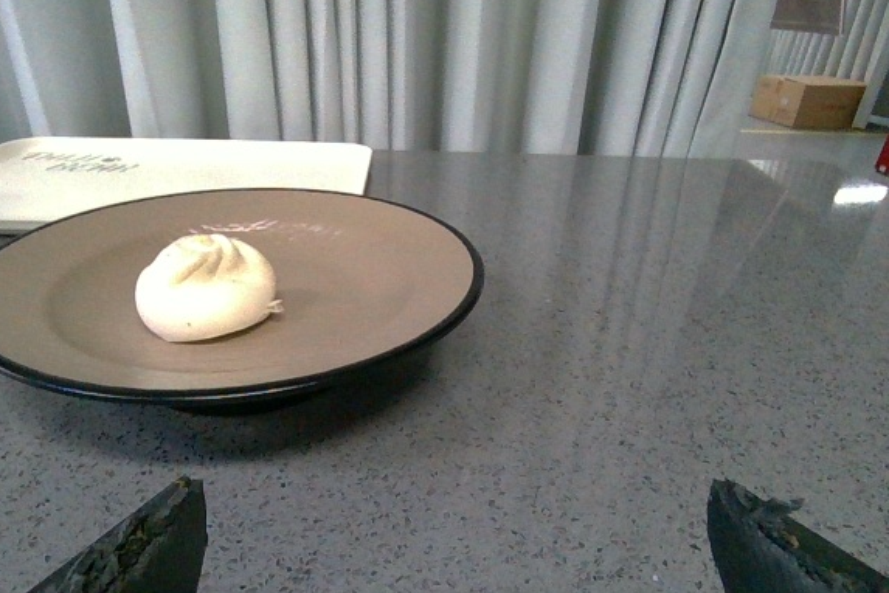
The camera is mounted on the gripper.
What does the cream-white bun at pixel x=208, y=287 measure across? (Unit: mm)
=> 59 mm
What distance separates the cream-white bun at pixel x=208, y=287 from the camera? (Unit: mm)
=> 250 mm
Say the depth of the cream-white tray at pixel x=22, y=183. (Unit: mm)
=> 562 mm
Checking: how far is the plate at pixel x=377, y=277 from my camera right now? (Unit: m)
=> 0.315 m
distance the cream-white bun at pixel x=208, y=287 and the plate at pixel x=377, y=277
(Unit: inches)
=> 3.7 in
